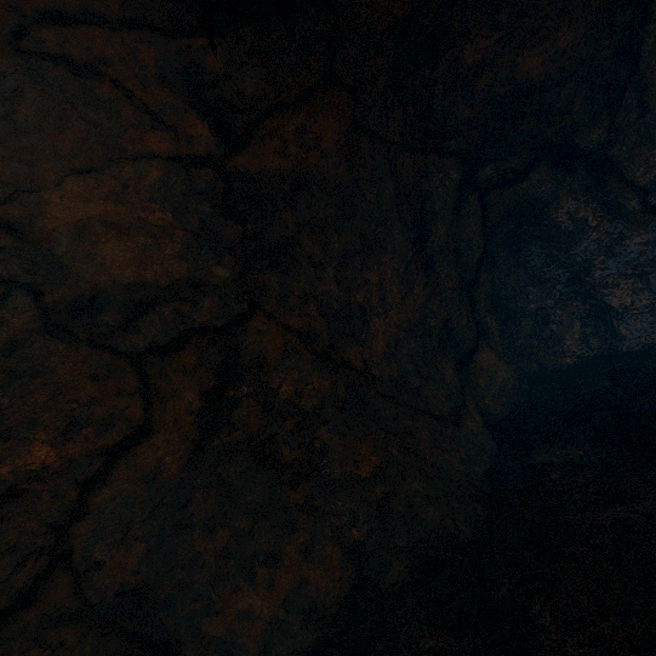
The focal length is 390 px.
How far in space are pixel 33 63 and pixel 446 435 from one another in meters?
4.80

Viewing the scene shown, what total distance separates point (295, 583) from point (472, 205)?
565 cm

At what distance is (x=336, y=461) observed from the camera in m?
3.37

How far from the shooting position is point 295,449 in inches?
135

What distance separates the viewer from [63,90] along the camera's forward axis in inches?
114

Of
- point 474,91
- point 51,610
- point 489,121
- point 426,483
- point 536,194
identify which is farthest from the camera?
point 536,194

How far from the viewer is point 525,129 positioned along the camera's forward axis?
529 centimetres

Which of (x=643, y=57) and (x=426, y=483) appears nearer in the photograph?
(x=426, y=483)

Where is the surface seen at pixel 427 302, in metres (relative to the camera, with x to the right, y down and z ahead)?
(1.47, -0.36, 5.65)

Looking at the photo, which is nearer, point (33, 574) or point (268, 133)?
point (33, 574)

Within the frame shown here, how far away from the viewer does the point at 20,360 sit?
2.51 metres

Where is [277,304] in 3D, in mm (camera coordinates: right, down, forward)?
(-476, -210, 3763)

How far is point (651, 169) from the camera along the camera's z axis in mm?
5250

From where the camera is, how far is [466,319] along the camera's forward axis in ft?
19.5

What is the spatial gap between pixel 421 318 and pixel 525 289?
2761mm

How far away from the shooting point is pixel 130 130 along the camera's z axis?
321cm

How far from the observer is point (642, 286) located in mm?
5868

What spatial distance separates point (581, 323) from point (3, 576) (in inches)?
314

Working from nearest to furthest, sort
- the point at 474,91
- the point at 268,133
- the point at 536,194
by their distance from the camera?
the point at 268,133, the point at 474,91, the point at 536,194

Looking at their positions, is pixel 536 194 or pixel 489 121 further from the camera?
pixel 536 194

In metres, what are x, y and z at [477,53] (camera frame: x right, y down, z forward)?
(1.64, -2.97, 4.32)

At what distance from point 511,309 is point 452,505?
15.9 feet

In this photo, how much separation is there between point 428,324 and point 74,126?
175 inches
